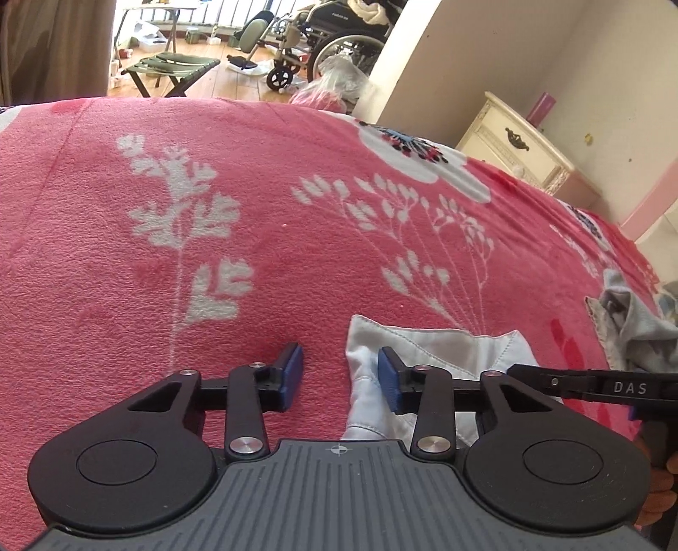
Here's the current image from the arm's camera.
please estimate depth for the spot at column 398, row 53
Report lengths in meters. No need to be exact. About 1.15 meters.
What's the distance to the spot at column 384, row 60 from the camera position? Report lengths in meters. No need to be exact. The camera is 1.24 meters from the spot at column 384, row 60.
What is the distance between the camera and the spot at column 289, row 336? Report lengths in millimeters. Roughly 168 millimeters.
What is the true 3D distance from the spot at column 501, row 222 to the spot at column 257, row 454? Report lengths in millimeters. Somewhere around 397 millimeters.
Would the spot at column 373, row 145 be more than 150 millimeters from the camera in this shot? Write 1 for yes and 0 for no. 1
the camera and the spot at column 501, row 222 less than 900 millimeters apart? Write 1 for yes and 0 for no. 1
